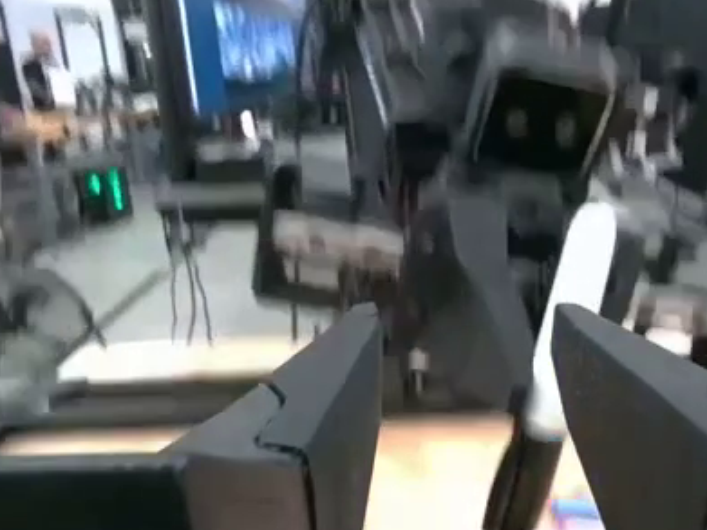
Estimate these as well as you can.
I'm trying to aim at the white marker @ (x=539, y=435) — tell me the sideways and up/down shift. (in cm) Answer: right by 2.0, down by 3.5
Measured only along the gripper's pointing direction, how far away from the fingertips is the white marker @ (x=539, y=435)? (in cm) Number only. Answer: 1.2
